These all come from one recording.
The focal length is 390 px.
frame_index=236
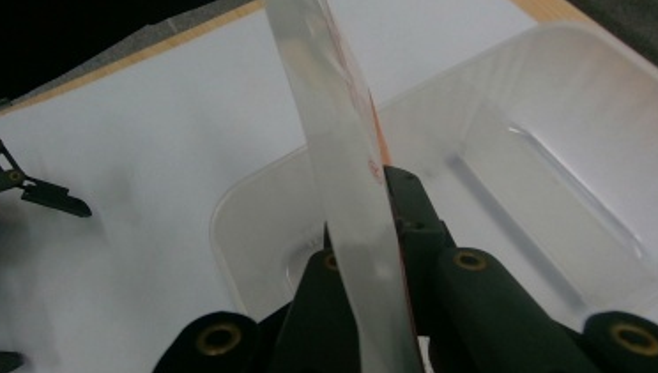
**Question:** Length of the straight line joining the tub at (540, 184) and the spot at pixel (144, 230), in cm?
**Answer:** I get 26.5 centimeters.

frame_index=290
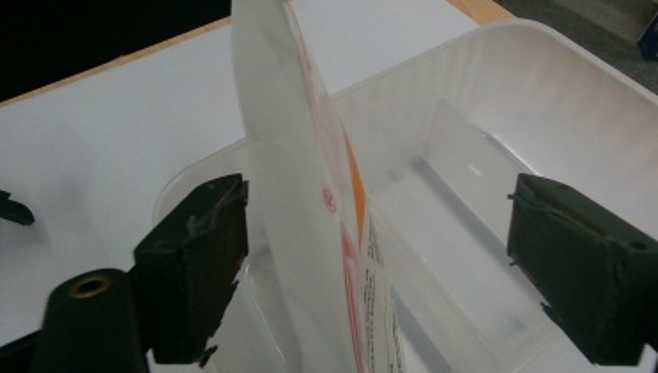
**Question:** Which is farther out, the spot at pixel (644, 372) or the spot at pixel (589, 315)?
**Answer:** It would be the spot at pixel (644, 372).

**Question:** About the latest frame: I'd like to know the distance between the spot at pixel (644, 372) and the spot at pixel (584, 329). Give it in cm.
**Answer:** Roughly 18.8 centimeters in a straight line.

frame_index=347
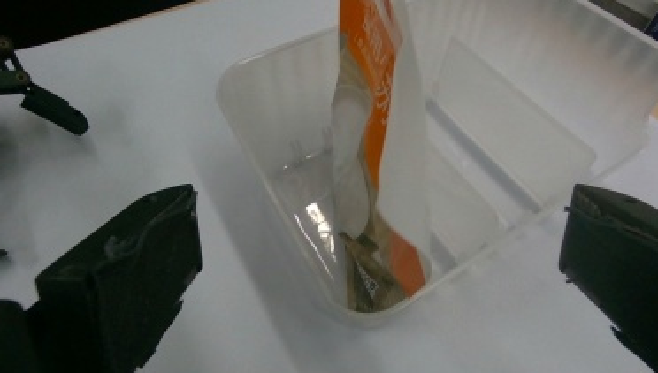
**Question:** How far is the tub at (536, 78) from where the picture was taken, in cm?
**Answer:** About 28.1 centimeters from the camera.

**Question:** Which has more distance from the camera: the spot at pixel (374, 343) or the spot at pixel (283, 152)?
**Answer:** My answer is the spot at pixel (283, 152).

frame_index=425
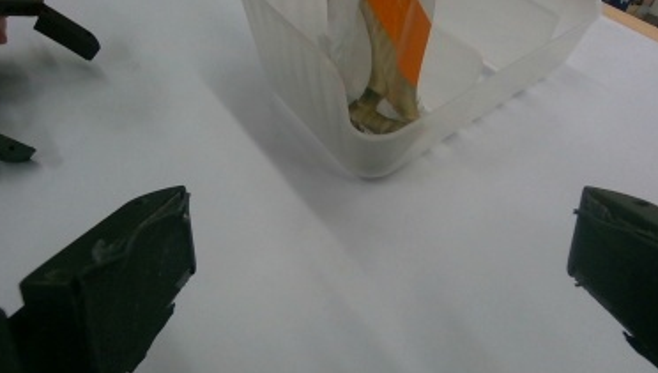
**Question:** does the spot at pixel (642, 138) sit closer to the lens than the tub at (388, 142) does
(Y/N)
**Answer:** N

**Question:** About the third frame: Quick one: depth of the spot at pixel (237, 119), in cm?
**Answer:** Around 21.1 centimeters.

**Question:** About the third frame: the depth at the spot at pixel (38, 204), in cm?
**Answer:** 27.2 centimeters from the camera.

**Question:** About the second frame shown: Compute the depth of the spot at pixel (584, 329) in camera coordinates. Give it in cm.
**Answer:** Approximately 7.2 centimeters.

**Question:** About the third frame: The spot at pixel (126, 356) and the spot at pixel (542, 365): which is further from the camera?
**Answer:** The spot at pixel (542, 365) is deeper.

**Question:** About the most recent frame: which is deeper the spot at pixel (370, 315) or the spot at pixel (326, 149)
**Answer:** The spot at pixel (326, 149) is deeper.

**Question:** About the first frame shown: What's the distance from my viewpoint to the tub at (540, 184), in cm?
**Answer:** I'd estimate 21.3 centimeters.

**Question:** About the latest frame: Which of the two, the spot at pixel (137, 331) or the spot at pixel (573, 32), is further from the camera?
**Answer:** The more distant is the spot at pixel (573, 32).

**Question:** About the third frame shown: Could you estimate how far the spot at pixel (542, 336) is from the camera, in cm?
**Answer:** 21.2 centimeters.

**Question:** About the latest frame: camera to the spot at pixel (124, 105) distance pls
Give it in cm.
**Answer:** Roughly 29.2 centimeters from the viewpoint.

